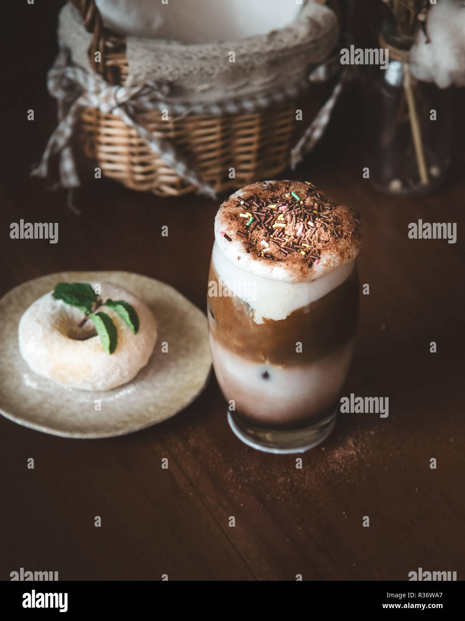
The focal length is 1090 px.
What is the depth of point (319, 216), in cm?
56.1
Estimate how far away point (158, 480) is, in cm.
60.8
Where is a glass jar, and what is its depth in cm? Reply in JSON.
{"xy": [405, 127], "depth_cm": 77.7}
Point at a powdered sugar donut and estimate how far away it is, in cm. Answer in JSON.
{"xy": [84, 343], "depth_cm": 62.9}
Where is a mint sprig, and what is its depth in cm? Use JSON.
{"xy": [100, 318], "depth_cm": 62.9}
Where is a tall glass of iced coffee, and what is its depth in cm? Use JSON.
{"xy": [282, 311], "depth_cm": 55.2}
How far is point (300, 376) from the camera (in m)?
0.577
